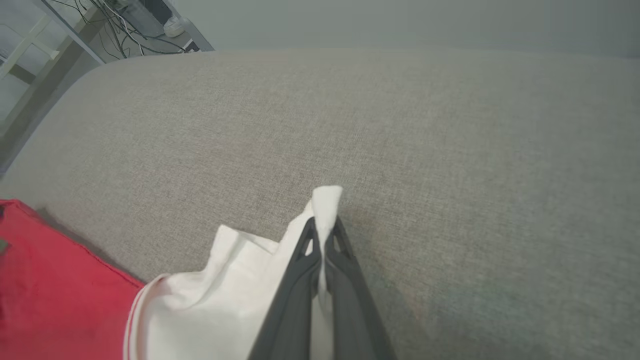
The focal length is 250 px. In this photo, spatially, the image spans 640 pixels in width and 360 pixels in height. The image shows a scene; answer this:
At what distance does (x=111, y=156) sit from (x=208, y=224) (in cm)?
19.2

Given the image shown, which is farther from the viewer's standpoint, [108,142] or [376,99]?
[108,142]

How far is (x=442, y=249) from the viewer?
13.2cm

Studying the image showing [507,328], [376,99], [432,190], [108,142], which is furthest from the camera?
[108,142]

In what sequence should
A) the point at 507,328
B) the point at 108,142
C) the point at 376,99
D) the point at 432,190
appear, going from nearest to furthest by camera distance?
1. the point at 507,328
2. the point at 432,190
3. the point at 376,99
4. the point at 108,142

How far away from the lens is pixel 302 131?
0.660ft

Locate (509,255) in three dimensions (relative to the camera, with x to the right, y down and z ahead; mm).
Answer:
(98, 39, 123)

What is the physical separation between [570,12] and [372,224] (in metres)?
0.373

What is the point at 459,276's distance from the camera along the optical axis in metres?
0.124

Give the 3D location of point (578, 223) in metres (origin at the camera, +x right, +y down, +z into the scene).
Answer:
(0.136, 0.023, 0.122)

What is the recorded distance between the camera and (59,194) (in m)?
0.281

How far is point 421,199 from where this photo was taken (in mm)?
147

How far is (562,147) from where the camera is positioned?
13.9 centimetres

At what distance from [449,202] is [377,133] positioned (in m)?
0.068

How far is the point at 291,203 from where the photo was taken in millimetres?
170

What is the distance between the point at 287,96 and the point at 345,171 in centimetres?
10.4

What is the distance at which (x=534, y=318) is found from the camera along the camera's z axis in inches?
4.29

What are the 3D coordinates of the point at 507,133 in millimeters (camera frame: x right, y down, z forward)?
(120, -29, 153)

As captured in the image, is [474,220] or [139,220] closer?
[474,220]

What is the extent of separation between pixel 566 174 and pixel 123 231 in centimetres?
32.4

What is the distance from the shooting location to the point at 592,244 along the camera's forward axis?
116mm

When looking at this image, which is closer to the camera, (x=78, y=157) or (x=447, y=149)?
(x=447, y=149)

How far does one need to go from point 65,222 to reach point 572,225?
1.380ft
